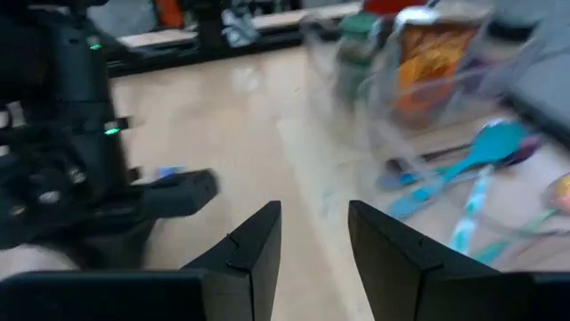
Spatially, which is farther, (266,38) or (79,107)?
(266,38)

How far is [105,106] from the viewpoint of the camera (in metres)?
0.173

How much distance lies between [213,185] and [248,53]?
1.281ft

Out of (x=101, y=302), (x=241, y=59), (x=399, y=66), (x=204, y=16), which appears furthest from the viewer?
(x=241, y=59)

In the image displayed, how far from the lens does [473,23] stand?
0.976ft

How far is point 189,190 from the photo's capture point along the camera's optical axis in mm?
185

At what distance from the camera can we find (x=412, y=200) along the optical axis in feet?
0.947

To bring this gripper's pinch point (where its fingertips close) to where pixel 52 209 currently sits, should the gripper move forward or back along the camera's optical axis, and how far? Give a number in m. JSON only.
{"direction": "forward", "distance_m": 0.039}

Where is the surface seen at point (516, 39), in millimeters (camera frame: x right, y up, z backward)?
(249, 133, -308)

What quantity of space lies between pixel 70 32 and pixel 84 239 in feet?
0.406

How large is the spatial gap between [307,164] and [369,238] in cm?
24.7

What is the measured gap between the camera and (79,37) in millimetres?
160

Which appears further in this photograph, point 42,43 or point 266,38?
point 266,38

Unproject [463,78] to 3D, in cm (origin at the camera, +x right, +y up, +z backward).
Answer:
(20.0, 9.4, -32.2)

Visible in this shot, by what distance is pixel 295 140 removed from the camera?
36.2cm

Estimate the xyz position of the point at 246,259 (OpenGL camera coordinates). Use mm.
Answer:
(-9, -21, -62)

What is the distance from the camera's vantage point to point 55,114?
157 mm

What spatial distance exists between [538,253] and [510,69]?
8.23 inches

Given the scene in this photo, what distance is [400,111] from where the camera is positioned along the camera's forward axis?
0.347 meters

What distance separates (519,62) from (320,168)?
0.850 feet

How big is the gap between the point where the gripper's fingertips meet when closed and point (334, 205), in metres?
0.186

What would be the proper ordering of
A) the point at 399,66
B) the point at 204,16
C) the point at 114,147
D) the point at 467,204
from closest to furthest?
the point at 114,147 → the point at 467,204 → the point at 399,66 → the point at 204,16

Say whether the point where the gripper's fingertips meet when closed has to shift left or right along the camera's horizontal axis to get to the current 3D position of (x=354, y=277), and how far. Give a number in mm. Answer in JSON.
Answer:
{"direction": "right", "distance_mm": 46}

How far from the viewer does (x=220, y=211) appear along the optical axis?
0.953 ft

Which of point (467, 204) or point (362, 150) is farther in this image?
point (362, 150)

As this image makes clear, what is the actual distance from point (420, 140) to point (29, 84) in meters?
0.359

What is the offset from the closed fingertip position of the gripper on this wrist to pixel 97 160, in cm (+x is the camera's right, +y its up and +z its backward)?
(-12.3, 2.0, -6.0)
